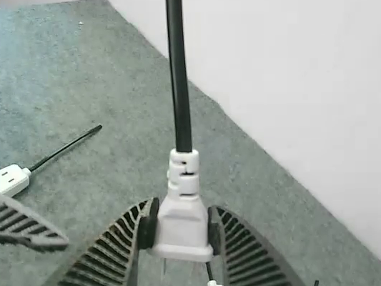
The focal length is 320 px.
Give me the depth of the socket seen at (3, 180). Measure in millimeters.
Answer: The depth of the socket seen at (3, 180) is 382 millimetres.
How long would a straight line from the white two-prong plug seen at (181, 228) to the socket seen at (3, 180) be? Measure in millimeters.
Answer: The real-world distance between the white two-prong plug seen at (181, 228) and the socket seen at (3, 180) is approximately 341 millimetres.
At what distance from the camera does the white two-prong plug seen at (181, 228) appear? Measure in millimeters.
Answer: The photo places the white two-prong plug seen at (181, 228) at a depth of 115 millimetres.
Who is nearer to the camera, the surface at (28, 93) or the surface at (251, 243)?
Answer: Between the surface at (28, 93) and the surface at (251, 243), the one that comes first in depth is the surface at (251, 243).
Report the depth value at the surface at (331, 5). Measure in millimeters.
Answer: The estimated depth of the surface at (331, 5) from the camera is 422 millimetres.
Report the point-to-point distance between the surface at (322, 127) and the surface at (207, 217). Measure in millimeters.
Answer: As the crow flies, the surface at (322, 127) to the surface at (207, 217) is 424 millimetres.
For my depth test, please say which of the surface at (40, 237) and the surface at (322, 127) is the farther object.
Answer: Checking the surface at (40, 237) against the surface at (322, 127), the farther from the camera turns out to be the surface at (322, 127).
Could you estimate how much farther the surface at (163, 174) is from the camera than the surface at (207, 217)? Measure in millimeters.
Answer: The depth offset of the surface at (163, 174) relative to the surface at (207, 217) is 357 millimetres.
